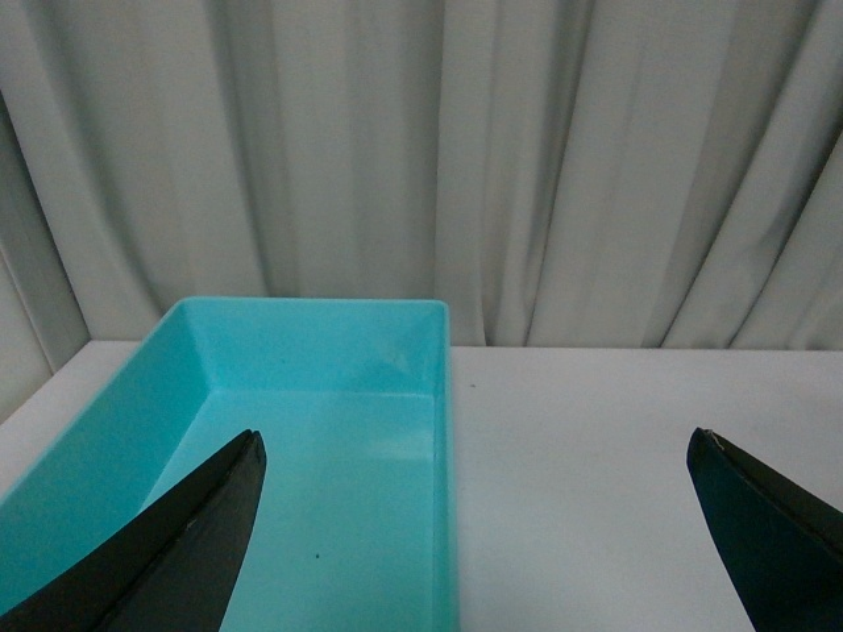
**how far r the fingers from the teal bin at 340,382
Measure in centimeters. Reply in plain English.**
Measured from the fingertips, the teal bin at 340,382 is 40.8 cm away.

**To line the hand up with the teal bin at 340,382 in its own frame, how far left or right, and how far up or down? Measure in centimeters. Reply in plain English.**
To line the gripper up with the teal bin at 340,382 in its own frame, it should move 8.4 cm to the left and 22.8 cm down.

